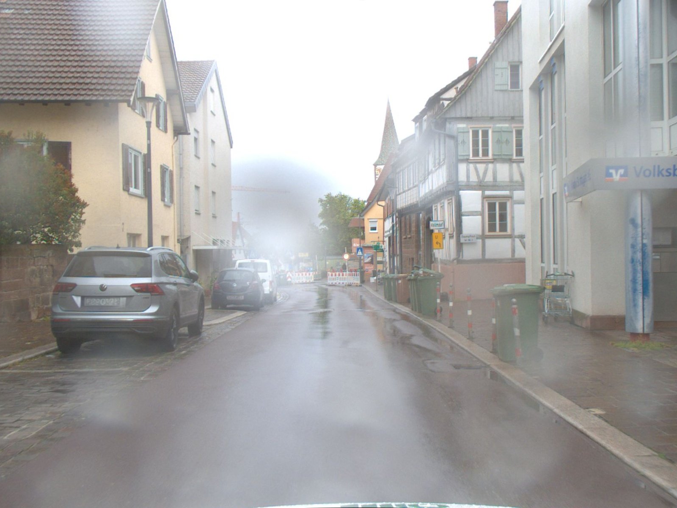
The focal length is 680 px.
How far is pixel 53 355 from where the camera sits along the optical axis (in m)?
10.7

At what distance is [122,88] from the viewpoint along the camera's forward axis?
22.5 meters

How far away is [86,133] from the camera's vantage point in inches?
899

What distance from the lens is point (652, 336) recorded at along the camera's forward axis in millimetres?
10900

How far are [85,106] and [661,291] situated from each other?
18.4 meters

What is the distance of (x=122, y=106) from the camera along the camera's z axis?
75.6 ft

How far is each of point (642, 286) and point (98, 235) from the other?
17.6 m

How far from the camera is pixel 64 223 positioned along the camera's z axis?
56.3 feet

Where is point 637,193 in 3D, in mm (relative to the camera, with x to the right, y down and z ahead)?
(4810, -931, 10867)

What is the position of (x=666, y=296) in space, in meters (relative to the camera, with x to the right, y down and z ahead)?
(6.40, 0.80, 13.16)

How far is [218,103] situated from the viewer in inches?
1607

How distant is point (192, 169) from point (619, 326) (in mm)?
25018

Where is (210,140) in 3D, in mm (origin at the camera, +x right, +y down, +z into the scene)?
(-7056, -5971, 37819)

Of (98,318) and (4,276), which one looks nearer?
(98,318)

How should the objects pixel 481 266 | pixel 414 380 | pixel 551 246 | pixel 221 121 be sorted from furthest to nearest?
pixel 221 121 > pixel 481 266 > pixel 551 246 > pixel 414 380

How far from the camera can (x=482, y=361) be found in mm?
10148

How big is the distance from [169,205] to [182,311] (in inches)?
729

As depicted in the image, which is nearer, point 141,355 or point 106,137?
point 141,355

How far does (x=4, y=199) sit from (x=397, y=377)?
993 cm

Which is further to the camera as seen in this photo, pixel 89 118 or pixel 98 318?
pixel 89 118

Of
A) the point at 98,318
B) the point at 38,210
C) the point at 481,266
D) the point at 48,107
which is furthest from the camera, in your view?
the point at 481,266

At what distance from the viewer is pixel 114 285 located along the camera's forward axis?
34.0 feet

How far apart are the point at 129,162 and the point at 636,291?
17.9 m
